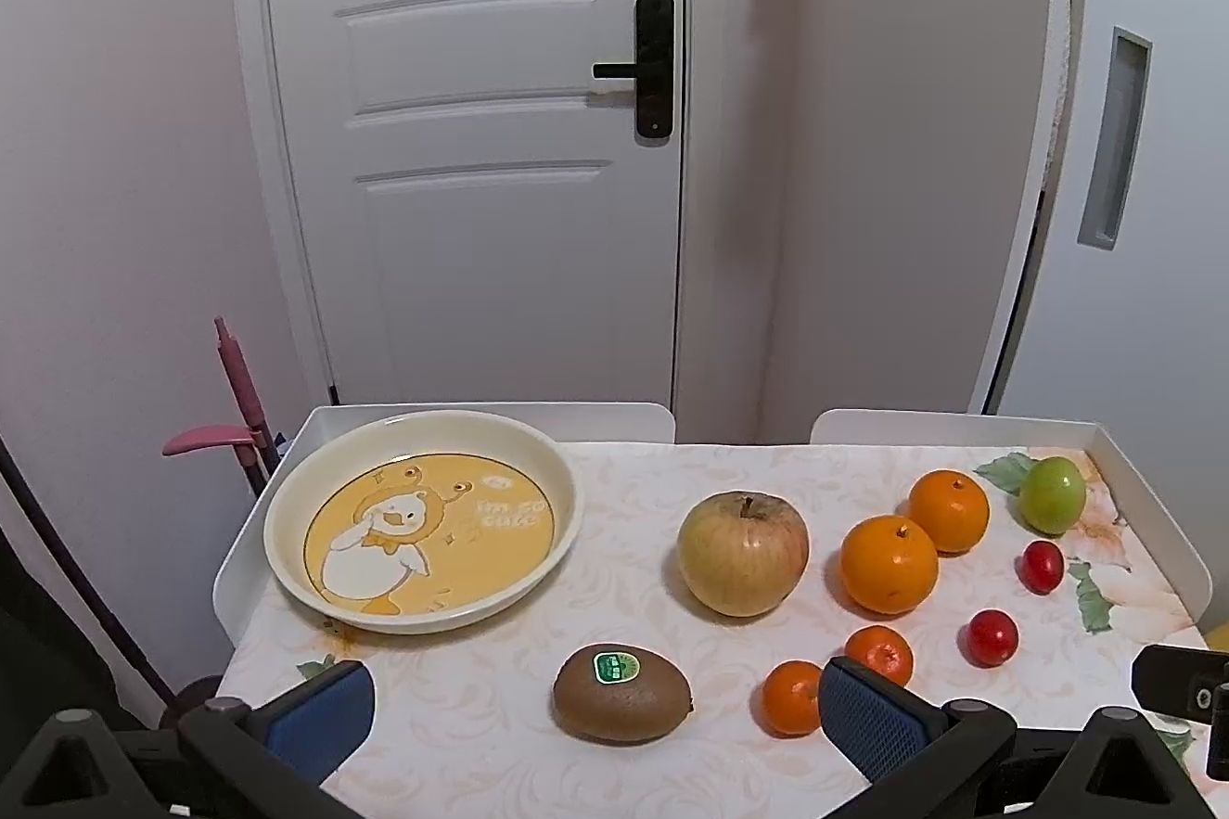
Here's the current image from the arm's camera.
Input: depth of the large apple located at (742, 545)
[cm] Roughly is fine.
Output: Maybe 35 centimetres.
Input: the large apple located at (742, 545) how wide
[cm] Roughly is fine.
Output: Roughly 7 centimetres.
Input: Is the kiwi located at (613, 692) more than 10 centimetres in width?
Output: No
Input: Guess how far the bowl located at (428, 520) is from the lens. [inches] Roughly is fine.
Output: 17 inches.
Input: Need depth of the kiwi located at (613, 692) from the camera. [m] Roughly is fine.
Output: About 0.31 metres.
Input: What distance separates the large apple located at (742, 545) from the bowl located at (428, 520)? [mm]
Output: My estimate is 205 millimetres.
